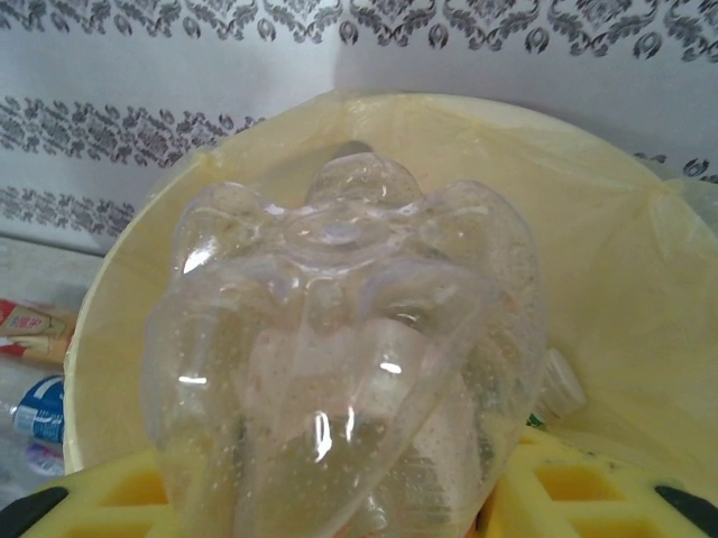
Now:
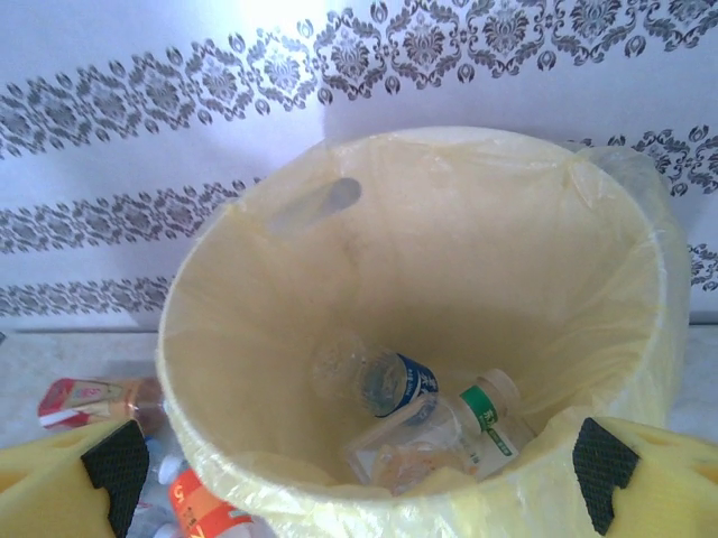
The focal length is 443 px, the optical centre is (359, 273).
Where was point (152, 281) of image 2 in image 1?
[117, 207]
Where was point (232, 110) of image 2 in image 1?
[228, 26]
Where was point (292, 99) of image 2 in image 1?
[306, 27]
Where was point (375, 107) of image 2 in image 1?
[410, 59]
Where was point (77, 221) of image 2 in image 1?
[31, 122]
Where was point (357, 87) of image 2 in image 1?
[392, 30]
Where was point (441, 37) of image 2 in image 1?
out of view
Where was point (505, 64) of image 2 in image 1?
[591, 39]
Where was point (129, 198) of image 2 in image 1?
[93, 110]
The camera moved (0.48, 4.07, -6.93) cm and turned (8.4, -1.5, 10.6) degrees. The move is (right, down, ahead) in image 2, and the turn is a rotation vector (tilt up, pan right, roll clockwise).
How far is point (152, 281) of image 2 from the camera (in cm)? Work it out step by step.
Match in image 1: (117, 207)
Lens distortion: small
Without the rotation = (117, 207) rotated by (-8.4, 1.5, -10.6) degrees = (131, 316)
Parallax in y = 316 - 281 = 35 px
Pixels from centre = 316 - 273 = 43 px
Depth = (focal length · move down - pixels from centre · move ahead) / parallax = (443 · 4.07 - 43 · (-6.93)) / 35 = (1803.01 - (-297.99)) / 35 = 2101 / 35 = 60.0 cm
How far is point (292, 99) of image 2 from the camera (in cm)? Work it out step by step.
Match in image 1: (306, 27)
Lens distortion: small
Without the rotation = (306, 27) rotated by (-8.4, 1.5, -10.6) degrees = (285, 118)
Parallax in y = 118 - 99 = 19 px
Pixels from centre = 118 - 273 = -155 px
Depth = (focal length · move down - pixels from centre · move ahead) / parallax = (443 · 4.07 - (-155) · (-6.93)) / 19 = (1803.01 - 1074.15) / 19 = 728.86 / 19 = 38.4 cm
